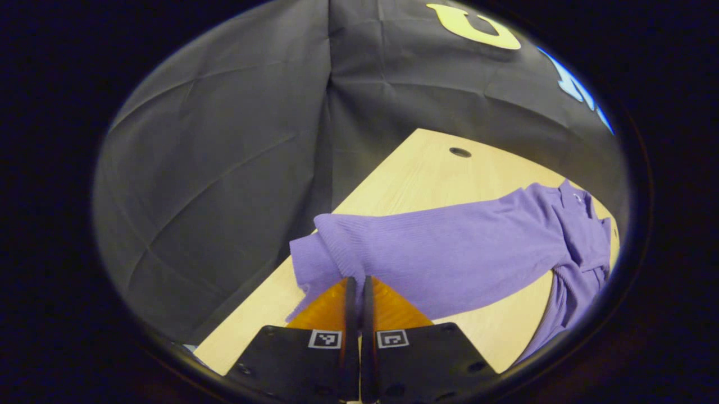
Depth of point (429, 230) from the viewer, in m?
0.214 meters
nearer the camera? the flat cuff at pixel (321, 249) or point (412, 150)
the flat cuff at pixel (321, 249)
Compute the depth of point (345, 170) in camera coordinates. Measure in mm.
925 millimeters
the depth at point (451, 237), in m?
0.204 meters
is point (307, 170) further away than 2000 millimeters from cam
nope
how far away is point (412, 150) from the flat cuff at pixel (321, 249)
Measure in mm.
337 millimeters
